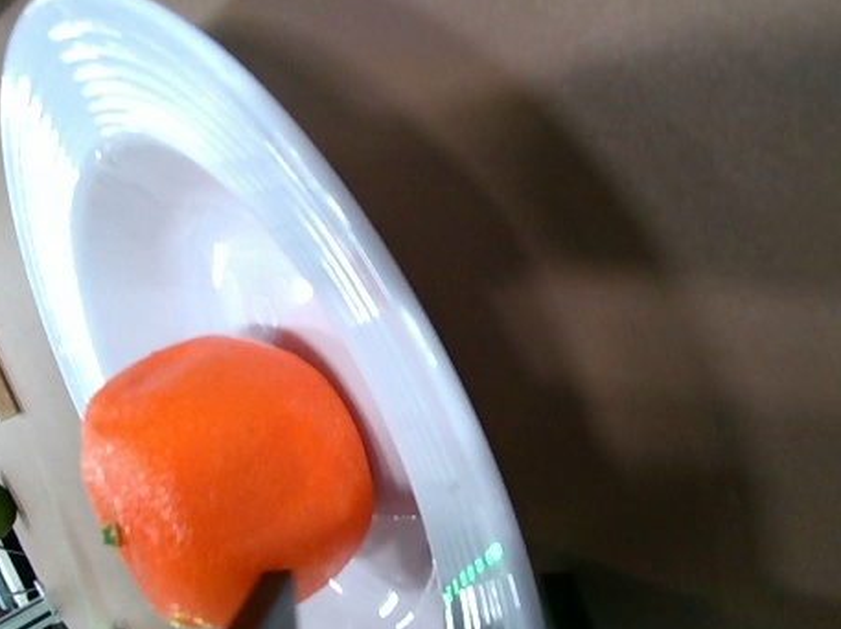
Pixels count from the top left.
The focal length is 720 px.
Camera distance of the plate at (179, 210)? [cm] 18.3 cm
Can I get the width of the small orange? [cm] 5.8 cm
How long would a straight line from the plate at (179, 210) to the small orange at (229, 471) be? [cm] 7.6 cm
